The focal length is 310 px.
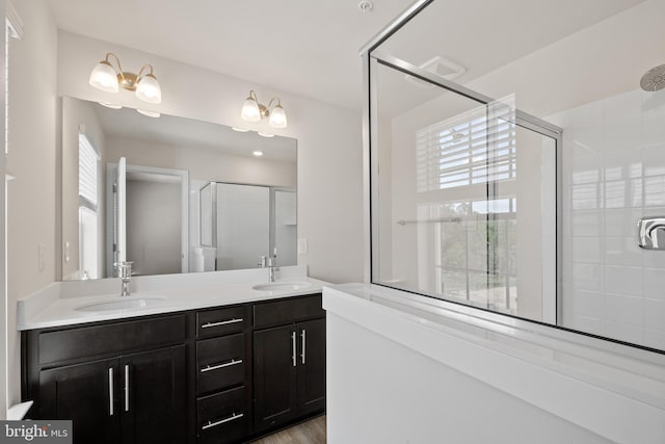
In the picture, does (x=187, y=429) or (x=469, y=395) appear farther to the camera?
(x=187, y=429)

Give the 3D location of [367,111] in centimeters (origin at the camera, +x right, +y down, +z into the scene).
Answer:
(12, -39, 112)

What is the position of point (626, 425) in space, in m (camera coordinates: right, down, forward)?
(0.34, 0.24, 0.37)

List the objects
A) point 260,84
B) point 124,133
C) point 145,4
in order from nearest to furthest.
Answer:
1. point 145,4
2. point 124,133
3. point 260,84

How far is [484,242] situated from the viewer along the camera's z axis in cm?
103

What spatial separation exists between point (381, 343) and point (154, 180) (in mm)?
1874

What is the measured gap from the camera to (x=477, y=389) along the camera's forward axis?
0.56 metres

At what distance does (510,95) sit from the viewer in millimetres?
960

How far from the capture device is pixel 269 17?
1.69 m

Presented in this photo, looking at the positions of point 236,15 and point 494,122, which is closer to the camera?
point 494,122

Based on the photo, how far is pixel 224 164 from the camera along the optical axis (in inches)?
91.1

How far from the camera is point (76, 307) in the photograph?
5.24ft

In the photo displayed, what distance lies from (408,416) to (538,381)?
1.18ft

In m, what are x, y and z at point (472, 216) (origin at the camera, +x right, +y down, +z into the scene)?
(0.48, -0.02, 1.08)

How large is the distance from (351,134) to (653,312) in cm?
257

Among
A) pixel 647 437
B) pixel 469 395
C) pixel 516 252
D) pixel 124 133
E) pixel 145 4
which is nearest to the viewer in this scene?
pixel 647 437

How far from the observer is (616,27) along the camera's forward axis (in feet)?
2.41

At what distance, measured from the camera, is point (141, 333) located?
1553mm

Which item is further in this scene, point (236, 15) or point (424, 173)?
point (236, 15)

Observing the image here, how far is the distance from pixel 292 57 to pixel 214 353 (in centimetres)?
188

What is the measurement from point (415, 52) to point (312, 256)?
183 centimetres

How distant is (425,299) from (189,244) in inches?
70.5

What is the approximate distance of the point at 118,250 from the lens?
1.92 m
